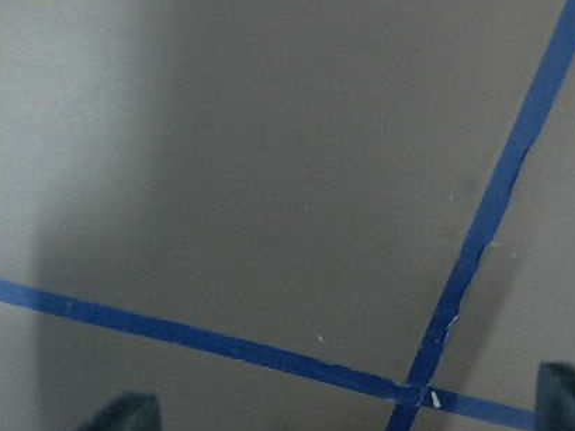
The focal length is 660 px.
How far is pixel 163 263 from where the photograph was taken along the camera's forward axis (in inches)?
9.91

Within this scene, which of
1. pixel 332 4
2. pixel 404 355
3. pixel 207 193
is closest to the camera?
pixel 332 4

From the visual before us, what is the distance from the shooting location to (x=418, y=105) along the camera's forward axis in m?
0.23

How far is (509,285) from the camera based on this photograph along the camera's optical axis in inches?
9.86

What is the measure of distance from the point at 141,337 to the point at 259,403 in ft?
0.18

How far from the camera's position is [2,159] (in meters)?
0.24

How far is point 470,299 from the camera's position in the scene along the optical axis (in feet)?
0.83

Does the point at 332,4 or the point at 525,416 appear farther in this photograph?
the point at 525,416

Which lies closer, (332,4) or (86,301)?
(332,4)

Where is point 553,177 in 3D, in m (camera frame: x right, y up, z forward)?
(0.095, 0.014, 0.234)

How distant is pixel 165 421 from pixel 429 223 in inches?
5.46

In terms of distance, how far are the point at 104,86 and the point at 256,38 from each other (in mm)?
55

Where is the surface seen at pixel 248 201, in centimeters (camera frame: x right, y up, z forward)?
(-1.4, 0.5, 24.1)

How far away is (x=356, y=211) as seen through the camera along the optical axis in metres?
0.24

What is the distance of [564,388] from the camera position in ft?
0.42

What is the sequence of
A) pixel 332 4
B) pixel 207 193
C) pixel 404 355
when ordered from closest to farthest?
pixel 332 4 → pixel 207 193 → pixel 404 355

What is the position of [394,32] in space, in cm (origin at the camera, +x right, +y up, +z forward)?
(3.6, 6.1, 21.8)

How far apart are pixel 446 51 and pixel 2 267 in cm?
18.3

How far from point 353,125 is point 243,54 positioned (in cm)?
4.5

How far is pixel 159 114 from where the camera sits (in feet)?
0.76

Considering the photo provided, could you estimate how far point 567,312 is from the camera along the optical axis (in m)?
0.25

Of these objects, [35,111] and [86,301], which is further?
[86,301]

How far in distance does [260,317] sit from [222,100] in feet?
0.28
